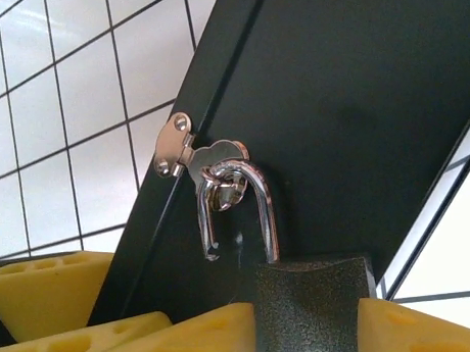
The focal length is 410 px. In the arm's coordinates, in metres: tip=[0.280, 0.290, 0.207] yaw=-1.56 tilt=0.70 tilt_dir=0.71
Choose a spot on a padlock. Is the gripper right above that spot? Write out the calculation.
Padlock: at (312, 303)
Going straight down, the gripper lands at: (318, 315)
Gap right in the image ≈ -0.002 m
Gap up in the image ≈ 0.003 m
Image right, in the arm's axes = (cos(yaw), sin(yaw)) = (cos(-1.56), sin(-1.56)) = (0.011, -1.000)
Image up, in the arm's axes = (-sin(yaw), cos(yaw)) = (1.000, 0.011)
Move = gap right × image right + gap up × image up = -0.002 × (0.011, -1.000) + 0.003 × (1.000, 0.011) = (0.003, 0.002) m
Target = tip + move = (0.280, 0.290) + (0.003, 0.002) = (0.283, 0.292) m
Distance to move = √(0.003² + 0.002²) = 0.004 m
Lined up (within 0.02 m)? 0.004 < 0.02, so yes
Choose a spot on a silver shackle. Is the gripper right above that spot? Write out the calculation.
Silver shackle: at (265, 204)
Going straight down, the gripper lands at: (318, 315)
Gap right in the image ≈ -0.018 m
Gap up in the image ≈ 0.027 m
Image right, in the arm's axes = (cos(yaw), sin(yaw)) = (cos(-1.56), sin(-1.56)) = (0.011, -1.000)
Image up, in the arm's axes = (-sin(yaw), cos(yaw)) = (1.000, 0.011)
Move = gap right × image right + gap up × image up = -0.018 × (0.011, -1.000) + 0.027 × (1.000, 0.011) = (0.027, 0.018) m
Target = tip + move = (0.280, 0.290) + (0.027, 0.018) = (0.307, 0.308) m
Distance to move = √(0.027² + 0.018²) = 0.032 m
Lined up (within 0.02 m)? 0.032 ≥ 0.02, so no
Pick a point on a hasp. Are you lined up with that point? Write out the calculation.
Hasp: at (179, 152)
Going straight down, the gripper lands at: (318, 315)
Gap right in the image ≈ -0.052 m
Gap up in the image ≈ 0.045 m
Image right, in the arm's axes = (cos(yaw), sin(yaw)) = (cos(-1.56), sin(-1.56)) = (0.011, -1.000)
Image up, in the arm's axes = (-sin(yaw), cos(yaw)) = (1.000, 0.011)
Move = gap right × image right + gap up × image up = -0.052 × (0.011, -1.000) + 0.045 × (1.000, 0.011) = (0.044, 0.052) m
Target = tip + move = (0.280, 0.290) + (0.044, 0.052) = (0.324, 0.342) m
Distance to move = √(0.044² + 0.052²) = 0.068 m
Lined up (within 0.02 m)? 0.068 ≥ 0.02, so no
